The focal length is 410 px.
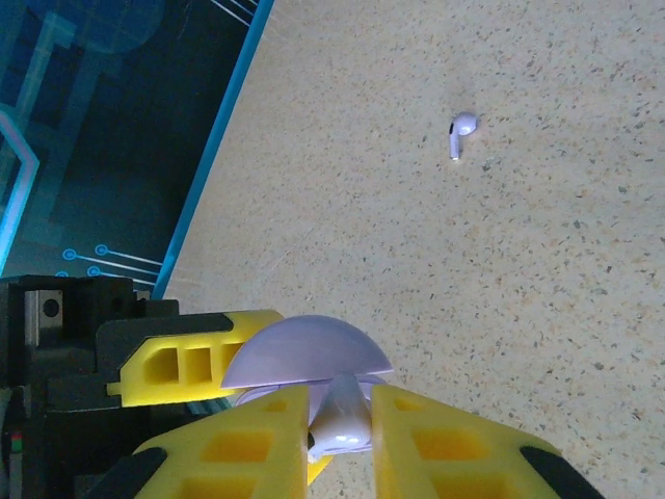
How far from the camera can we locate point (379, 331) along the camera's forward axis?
0.987 ft

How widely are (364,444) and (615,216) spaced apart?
19.1 centimetres

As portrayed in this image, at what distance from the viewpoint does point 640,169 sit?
204 mm

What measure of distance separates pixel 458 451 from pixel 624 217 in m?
0.190

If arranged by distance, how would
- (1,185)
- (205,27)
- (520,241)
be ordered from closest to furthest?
(520,241) < (1,185) < (205,27)

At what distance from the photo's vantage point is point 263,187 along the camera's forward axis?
0.484 metres

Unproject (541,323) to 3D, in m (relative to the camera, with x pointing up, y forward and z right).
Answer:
(-0.038, 0.220, 0.113)

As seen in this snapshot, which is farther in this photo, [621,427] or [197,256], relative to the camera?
[197,256]

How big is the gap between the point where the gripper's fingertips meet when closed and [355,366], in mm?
14

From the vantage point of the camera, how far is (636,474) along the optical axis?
0.176 meters

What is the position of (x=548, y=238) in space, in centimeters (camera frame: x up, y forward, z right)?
(0.9, 22.9, 12.1)

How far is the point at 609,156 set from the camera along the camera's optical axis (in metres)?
0.216

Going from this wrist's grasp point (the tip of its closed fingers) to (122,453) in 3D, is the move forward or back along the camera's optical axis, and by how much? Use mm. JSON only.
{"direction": "forward", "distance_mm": 44}

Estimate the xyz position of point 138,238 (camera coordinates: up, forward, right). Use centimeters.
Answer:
(2.5, 66.9, -32.3)

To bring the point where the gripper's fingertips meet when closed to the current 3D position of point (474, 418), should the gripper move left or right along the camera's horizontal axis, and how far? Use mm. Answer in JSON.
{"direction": "right", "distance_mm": 24}

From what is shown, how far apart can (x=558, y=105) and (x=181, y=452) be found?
0.270 m

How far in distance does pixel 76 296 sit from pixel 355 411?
112 mm

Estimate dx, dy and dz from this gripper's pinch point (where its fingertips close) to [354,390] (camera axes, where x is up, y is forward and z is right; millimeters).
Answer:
(3, 0, 3)

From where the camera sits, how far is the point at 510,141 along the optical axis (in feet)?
0.858

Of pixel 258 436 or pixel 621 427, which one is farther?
pixel 621 427

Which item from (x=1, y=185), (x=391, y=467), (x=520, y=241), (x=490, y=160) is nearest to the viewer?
(x=391, y=467)

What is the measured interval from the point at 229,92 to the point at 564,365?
649 mm

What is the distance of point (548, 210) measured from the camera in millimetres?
233

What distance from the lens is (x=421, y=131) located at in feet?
1.054

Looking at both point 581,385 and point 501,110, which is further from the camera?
point 501,110

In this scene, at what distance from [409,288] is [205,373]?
0.192 metres

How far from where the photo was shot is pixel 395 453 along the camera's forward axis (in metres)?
0.062
